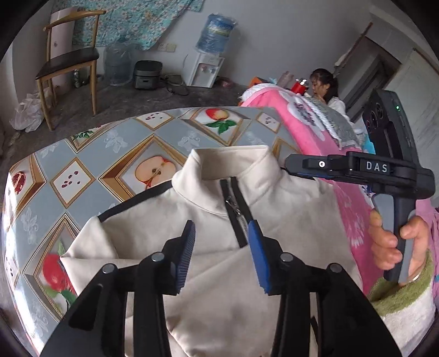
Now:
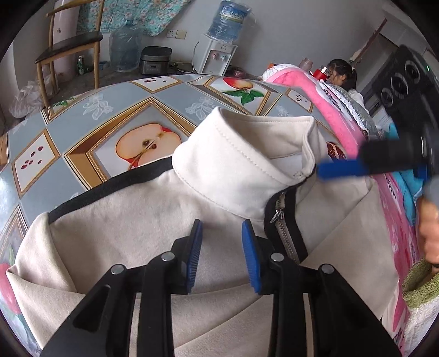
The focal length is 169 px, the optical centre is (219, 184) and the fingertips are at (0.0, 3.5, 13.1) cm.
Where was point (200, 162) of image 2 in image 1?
[189, 183]
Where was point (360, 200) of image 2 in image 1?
[312, 202]
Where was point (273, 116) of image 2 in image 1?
[240, 144]
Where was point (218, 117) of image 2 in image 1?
[196, 154]
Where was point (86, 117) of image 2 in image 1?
[109, 150]
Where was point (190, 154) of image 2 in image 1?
[182, 178]
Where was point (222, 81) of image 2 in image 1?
[204, 114]
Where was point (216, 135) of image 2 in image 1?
[196, 165]
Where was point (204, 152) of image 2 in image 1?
[190, 176]
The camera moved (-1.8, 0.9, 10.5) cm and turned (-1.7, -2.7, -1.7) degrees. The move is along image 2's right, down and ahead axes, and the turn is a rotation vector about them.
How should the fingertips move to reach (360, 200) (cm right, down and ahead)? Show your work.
Same point in image 1: (312, 202)
Lens distortion: too large to triangulate
Depth ~ 19.6 cm
Right of the camera ~ 22.3 cm
Down from the camera ~ 2.4 cm
From the fingertips = (right, down, depth) - fingertips = (22.3, 2.4, 19.6) - (0.0, 3.5, 13.1) = (22.3, -1.1, 6.5) cm
Between the fingers? no
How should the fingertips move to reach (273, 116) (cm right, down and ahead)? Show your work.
Same point in image 1: (240, 144)
Lens distortion: too large to triangulate
Depth ~ 25.2 cm
Right of the camera ~ 8.9 cm
Down from the camera ~ -11.4 cm
From the fingertips = (right, down, depth) - fingertips = (8.9, -11.4, 25.2) - (0.0, 3.5, 13.1) = (8.9, -14.9, 12.1) cm
Between the fingers? no
